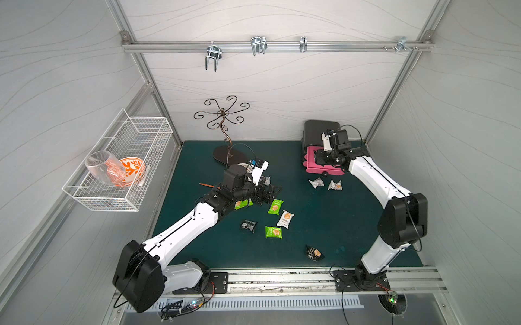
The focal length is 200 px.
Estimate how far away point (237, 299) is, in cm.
72.4
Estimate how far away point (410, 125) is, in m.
0.92
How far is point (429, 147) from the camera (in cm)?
81.5
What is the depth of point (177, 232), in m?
0.47
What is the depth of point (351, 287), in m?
0.74
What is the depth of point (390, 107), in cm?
105.9
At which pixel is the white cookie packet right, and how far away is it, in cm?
(337, 185), 100.7 cm
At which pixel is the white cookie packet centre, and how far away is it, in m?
(284, 220), 0.899 m
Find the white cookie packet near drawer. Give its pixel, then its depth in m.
(318, 181), 1.020 m
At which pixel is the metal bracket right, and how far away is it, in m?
(402, 40), 0.783 m
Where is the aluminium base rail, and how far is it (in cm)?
(282, 285), 75.2 cm
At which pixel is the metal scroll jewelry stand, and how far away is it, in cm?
(229, 154), 114.5 cm
